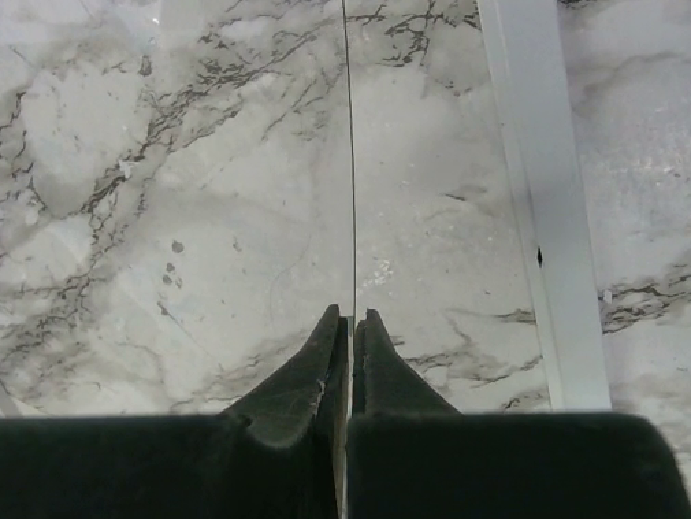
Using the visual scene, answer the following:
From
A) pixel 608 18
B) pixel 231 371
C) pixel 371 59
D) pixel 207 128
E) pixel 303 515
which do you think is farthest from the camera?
pixel 231 371

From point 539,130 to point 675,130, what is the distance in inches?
1.53

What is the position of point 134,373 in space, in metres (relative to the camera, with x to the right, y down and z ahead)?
(-0.105, 0.057, 0.276)

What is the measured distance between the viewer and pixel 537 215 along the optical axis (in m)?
0.17

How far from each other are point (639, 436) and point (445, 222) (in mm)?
156

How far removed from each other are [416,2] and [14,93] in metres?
0.17

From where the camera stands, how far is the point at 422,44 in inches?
6.47

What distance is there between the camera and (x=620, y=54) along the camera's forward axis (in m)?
0.15

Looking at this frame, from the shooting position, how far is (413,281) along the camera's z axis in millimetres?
202

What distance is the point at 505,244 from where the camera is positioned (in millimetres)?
183

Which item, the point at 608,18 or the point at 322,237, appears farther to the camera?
the point at 322,237

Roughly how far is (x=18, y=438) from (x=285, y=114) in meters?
0.17

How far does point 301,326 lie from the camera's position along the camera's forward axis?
8.99 inches

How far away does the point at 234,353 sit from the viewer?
9.76 inches

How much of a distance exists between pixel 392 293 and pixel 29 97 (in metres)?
0.17

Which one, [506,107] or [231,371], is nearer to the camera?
[506,107]

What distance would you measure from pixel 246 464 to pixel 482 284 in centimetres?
16.1

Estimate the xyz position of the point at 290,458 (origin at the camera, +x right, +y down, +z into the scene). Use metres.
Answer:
(-0.004, 0.016, 0.045)

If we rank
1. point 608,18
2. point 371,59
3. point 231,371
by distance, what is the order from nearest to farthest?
point 608,18 → point 371,59 → point 231,371

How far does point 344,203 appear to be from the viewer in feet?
0.65

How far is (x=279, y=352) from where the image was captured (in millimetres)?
239

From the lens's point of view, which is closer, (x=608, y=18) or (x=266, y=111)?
(x=608, y=18)

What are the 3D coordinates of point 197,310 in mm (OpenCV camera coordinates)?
(-65, 22, 243)
